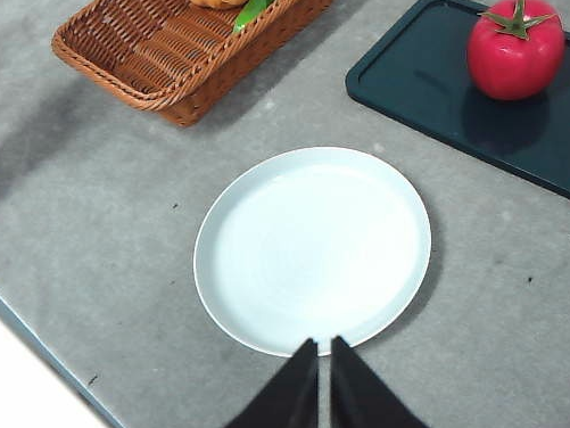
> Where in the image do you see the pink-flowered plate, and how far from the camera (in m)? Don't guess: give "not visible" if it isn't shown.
not visible
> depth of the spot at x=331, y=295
0.381 meters.
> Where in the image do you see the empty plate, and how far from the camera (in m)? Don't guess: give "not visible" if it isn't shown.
x=312, y=249, 0.406 meters
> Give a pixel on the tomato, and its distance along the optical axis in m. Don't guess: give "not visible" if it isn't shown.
x=515, y=48, 0.389 meters
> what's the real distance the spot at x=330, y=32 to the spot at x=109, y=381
0.399 meters.
